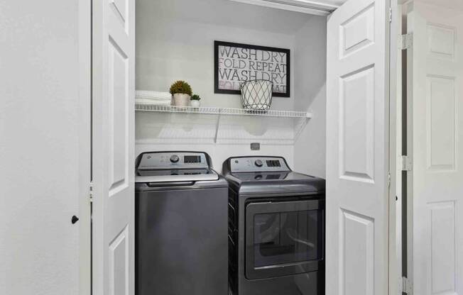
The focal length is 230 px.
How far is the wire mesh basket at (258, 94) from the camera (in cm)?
210.2
